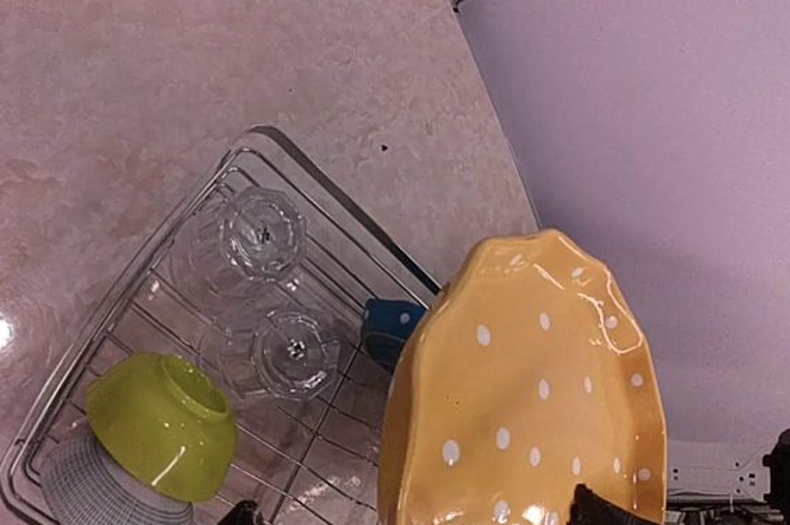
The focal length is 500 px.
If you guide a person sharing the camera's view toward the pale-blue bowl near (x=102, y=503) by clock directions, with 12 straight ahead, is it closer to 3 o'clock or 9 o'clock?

9 o'clock

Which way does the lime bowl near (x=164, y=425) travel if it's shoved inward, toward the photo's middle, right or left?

right

